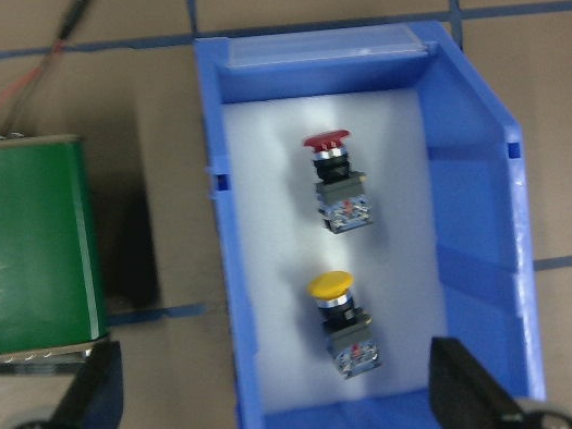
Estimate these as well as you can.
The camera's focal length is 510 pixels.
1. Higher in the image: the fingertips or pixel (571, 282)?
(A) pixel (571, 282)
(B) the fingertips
(A)
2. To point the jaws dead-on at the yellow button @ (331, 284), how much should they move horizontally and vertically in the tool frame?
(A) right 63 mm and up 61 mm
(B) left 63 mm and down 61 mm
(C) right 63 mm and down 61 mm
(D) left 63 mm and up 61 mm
(C)
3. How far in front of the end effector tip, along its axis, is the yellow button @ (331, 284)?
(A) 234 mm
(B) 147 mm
(A)
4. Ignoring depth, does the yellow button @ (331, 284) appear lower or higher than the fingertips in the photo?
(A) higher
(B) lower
(A)
